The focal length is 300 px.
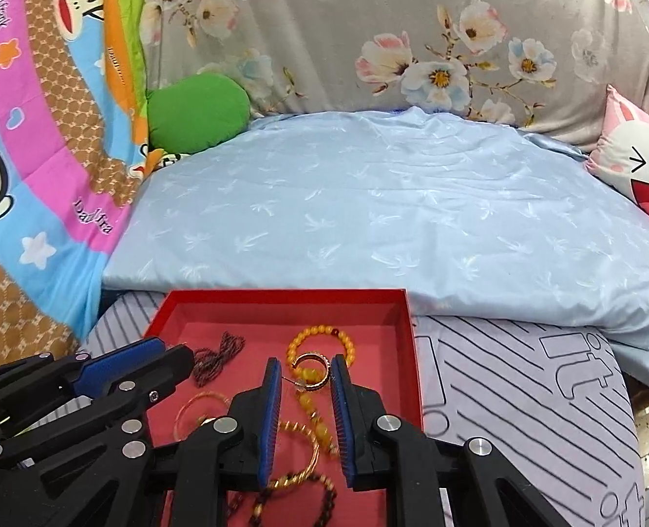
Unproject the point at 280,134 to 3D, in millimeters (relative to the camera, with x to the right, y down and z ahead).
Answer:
(-118, -370, 799)

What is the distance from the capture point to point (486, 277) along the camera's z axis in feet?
0.946

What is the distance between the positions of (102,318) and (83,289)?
2.30 inches

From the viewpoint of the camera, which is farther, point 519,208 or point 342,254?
point 519,208

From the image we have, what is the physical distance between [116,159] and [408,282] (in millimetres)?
638

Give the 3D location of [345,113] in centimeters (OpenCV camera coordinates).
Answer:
(7.1, -47.9, 87.6)

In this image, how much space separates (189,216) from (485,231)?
0.436 m

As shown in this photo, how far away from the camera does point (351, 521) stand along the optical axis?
0.489 ft

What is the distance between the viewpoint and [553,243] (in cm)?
33.5

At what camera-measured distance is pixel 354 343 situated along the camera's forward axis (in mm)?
278

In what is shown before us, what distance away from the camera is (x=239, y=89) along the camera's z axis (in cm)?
86.7

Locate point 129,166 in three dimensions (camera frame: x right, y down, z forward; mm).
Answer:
(-443, -238, 570)

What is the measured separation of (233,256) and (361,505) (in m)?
0.294

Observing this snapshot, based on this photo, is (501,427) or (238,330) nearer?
(501,427)

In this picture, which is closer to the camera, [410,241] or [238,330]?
[238,330]

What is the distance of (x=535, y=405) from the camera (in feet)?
0.649

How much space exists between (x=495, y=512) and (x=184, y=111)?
98.3 cm

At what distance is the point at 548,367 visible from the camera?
22.5 centimetres

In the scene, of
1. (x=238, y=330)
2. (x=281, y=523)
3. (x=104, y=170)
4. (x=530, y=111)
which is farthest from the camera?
(x=530, y=111)

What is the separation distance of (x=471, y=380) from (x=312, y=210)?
300 mm

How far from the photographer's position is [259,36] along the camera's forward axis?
73.9 centimetres

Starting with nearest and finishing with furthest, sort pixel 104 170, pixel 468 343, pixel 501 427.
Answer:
pixel 501 427
pixel 468 343
pixel 104 170

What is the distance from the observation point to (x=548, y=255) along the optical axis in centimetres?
31.3
